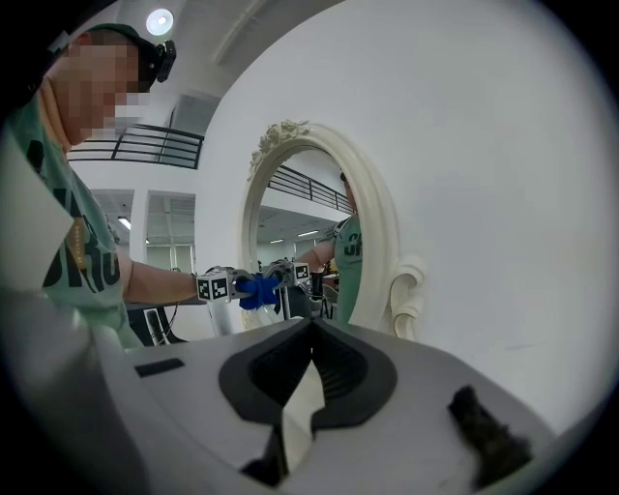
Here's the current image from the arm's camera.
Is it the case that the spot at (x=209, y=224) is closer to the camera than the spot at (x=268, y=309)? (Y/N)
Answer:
N.
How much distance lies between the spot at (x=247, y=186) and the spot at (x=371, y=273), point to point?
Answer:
Around 500 mm.
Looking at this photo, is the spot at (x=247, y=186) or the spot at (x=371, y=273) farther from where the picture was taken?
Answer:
The spot at (x=247, y=186).
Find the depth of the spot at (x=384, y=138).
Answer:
Around 213 mm.
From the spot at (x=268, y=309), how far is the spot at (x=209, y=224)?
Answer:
Around 976 mm.
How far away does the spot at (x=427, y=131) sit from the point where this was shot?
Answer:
Around 165 mm.
